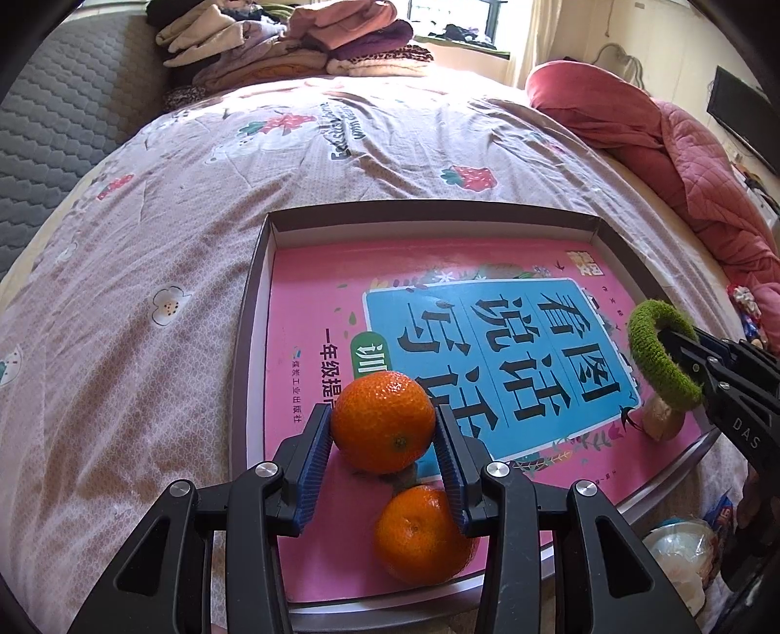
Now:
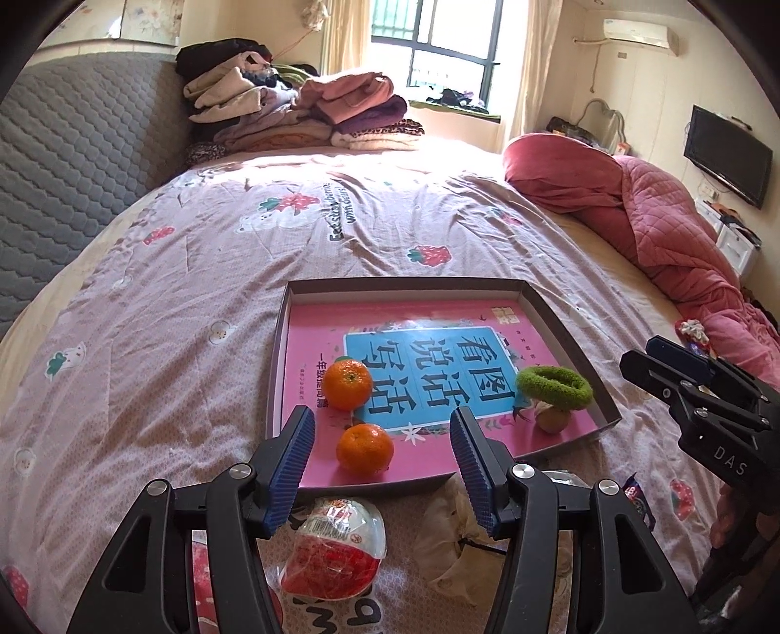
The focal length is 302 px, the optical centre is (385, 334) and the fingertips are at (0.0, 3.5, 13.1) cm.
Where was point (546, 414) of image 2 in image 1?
[654, 417]
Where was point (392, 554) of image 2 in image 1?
out of view
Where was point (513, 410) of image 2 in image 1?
[621, 413]
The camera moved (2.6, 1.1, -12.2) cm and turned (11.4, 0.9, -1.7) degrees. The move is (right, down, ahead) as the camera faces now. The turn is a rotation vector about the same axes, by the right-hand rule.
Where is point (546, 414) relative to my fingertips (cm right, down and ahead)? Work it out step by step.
Match in image 1: (654, 417)
Lens distortion: too large to triangulate
Depth ~ 22.2 cm
Right of the camera ~ 13.6 cm
Down from the camera ~ 6.7 cm
From the fingertips = (right, down, depth) - fingertips = (13.6, 6.7, 22.2) - (0.0, 3.5, 13.1) = (13.6, 3.2, 9.1) cm
Between the fingers? no
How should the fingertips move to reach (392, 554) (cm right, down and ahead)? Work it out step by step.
Match in image 1: out of view, so can't triangulate
Depth ~ 16.0 cm
Right of the camera ~ 0.4 cm
Down from the camera ~ 14.4 cm
From the fingertips = (right, down, depth) - fingertips = (0.4, 14.4, 16.0) - (0.0, 3.5, 13.1) = (0.4, 10.9, 2.9) cm
Between the fingers? no
